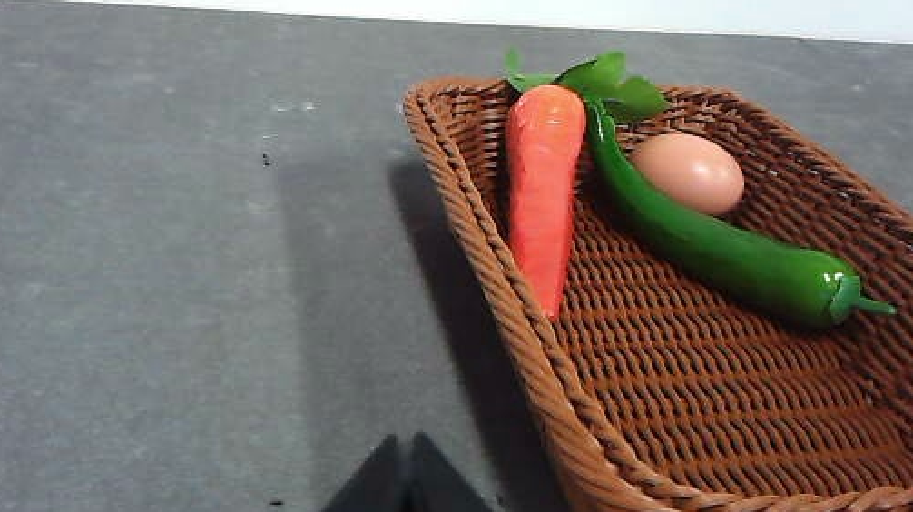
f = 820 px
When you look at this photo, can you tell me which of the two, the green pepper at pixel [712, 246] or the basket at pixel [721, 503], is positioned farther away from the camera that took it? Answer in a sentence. Of the pair the green pepper at pixel [712, 246] and the basket at pixel [721, 503], the one farther out is the green pepper.
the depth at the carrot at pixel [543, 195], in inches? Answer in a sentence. In camera coordinates, the carrot at pixel [543, 195] has a depth of 14 inches.
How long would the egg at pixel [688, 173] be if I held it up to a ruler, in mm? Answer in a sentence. The physical length of the egg at pixel [688, 173] comes to roughly 56 millimetres.
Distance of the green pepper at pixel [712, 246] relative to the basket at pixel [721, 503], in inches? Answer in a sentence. Between the basket at pixel [721, 503] and the green pepper at pixel [712, 246], the distance is 8 inches.
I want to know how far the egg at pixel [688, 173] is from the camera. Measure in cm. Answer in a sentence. The egg at pixel [688, 173] appears at a camera distance of 41 centimetres.
